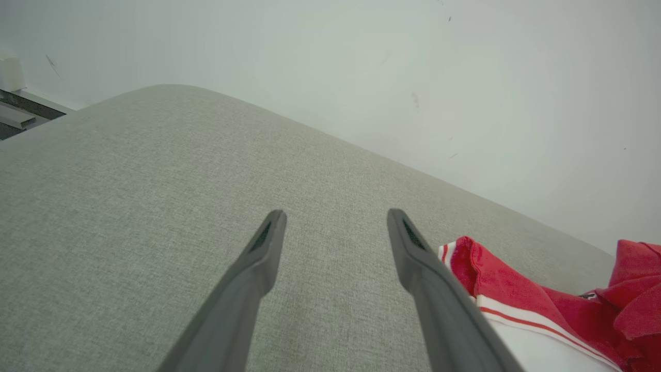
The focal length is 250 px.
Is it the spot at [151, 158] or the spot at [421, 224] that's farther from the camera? the spot at [421, 224]
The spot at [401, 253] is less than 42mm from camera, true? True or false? false
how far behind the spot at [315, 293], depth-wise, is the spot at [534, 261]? approximately 137mm
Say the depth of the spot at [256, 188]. approximately 244mm
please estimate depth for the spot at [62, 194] approximately 178mm
